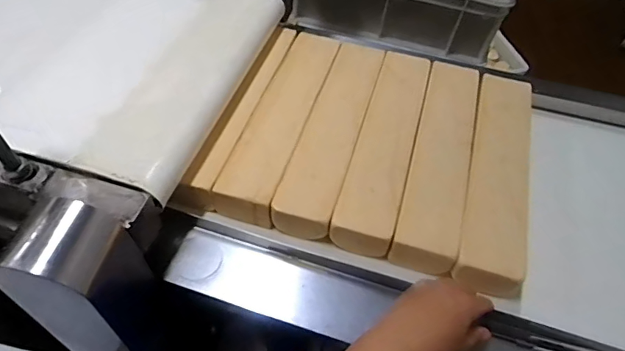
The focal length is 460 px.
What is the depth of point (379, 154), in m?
0.628
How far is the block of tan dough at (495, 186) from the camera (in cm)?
63.2
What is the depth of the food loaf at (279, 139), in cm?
67.6
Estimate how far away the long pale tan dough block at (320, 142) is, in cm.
66.7
